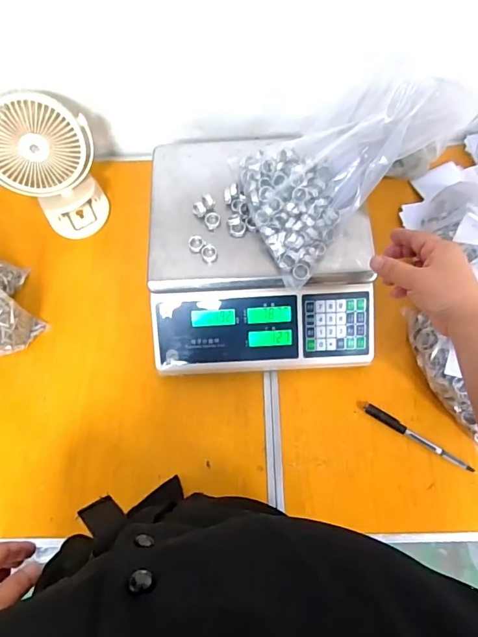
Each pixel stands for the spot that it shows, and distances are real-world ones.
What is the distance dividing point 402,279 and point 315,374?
23.1 centimetres

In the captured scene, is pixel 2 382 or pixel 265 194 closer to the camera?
pixel 265 194

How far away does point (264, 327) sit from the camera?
0.573 metres

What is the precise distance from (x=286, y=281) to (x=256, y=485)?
26.3cm

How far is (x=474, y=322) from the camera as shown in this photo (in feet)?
1.192

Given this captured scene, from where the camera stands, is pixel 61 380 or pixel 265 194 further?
pixel 61 380

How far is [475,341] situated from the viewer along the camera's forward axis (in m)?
0.363

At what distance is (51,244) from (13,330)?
17.5 centimetres

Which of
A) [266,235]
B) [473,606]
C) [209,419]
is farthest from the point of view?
[209,419]

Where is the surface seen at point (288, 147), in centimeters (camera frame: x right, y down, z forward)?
(6.5, -22.5, 57.5)

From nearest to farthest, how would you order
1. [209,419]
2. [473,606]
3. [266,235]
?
[473,606] → [266,235] → [209,419]

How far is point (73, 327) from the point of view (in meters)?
0.646

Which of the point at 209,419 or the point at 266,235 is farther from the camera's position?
the point at 209,419

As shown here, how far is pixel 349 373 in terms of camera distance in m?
0.608

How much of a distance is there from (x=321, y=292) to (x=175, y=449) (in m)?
0.281

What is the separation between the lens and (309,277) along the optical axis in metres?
0.537

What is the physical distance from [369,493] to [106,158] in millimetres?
667

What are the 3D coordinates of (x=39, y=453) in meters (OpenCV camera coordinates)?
(-0.265, 0.179, 0.579)

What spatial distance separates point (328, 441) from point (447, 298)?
0.881ft

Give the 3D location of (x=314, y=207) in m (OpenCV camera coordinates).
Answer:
(0.094, -0.137, 0.540)

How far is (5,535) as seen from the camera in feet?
1.784

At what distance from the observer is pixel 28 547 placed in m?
0.417

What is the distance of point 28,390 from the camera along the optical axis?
1.999ft
